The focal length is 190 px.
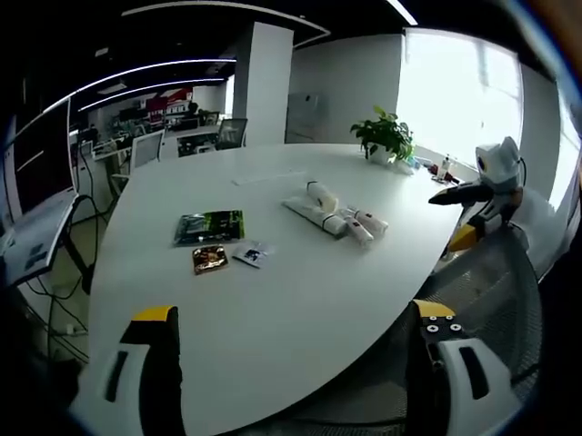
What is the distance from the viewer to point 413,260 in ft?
1.16

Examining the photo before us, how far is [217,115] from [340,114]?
244.1cm

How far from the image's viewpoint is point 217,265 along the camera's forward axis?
1.013 ft

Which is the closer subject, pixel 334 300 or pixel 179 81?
pixel 334 300

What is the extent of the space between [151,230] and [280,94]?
10.375ft

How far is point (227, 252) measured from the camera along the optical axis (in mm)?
341

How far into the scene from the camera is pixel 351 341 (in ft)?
0.69

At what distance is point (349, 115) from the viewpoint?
2698 mm

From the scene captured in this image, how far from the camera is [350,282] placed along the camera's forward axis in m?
0.30

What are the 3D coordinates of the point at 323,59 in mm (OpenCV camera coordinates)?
(542, -2966, 2641)

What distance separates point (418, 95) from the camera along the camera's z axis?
5.728 feet

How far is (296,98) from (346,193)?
352.3 cm

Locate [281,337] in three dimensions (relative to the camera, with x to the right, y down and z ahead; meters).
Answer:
(-0.017, 0.155, 0.214)

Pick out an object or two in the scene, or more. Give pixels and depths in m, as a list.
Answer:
- potted plant [386,138]: 0.958 m

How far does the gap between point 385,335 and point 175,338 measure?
0.28m

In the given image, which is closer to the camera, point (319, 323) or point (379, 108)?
point (319, 323)

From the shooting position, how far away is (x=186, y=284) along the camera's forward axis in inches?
10.38

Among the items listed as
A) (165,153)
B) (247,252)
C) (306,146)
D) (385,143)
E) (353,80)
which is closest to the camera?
(247,252)
